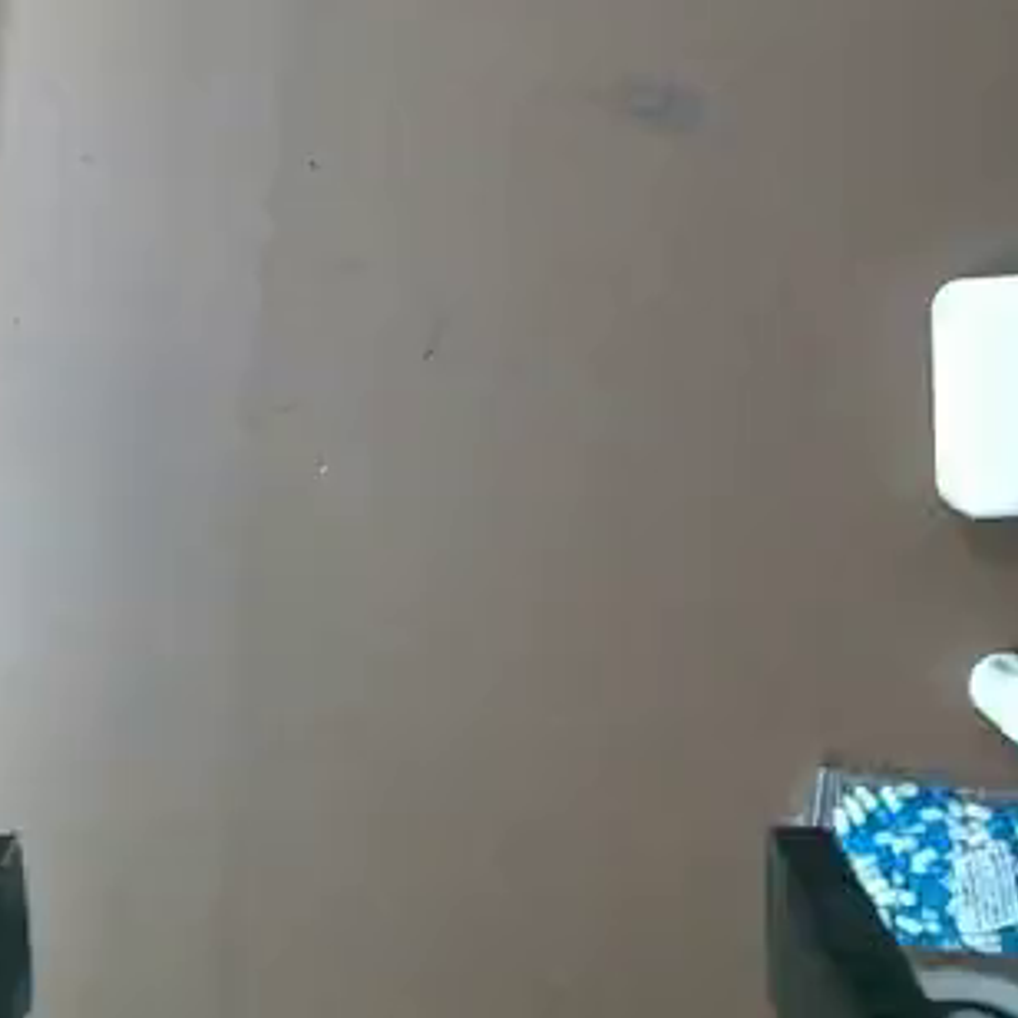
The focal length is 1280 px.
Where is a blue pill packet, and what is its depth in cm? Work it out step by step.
Position in the image: (976, 870)
Endpoints: (937, 950), (956, 785)
Span in pixels = sqrt((956 - 937)^2 + (950 - 785)^2) = 166 px
Physical span ≈ 8.1 cm
Depth = focal length * physical span / span in pixels = 1280 * 8.1 / 166 = 62.5 cm
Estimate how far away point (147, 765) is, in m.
0.619
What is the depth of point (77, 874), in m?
0.625
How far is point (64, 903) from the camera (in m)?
0.627
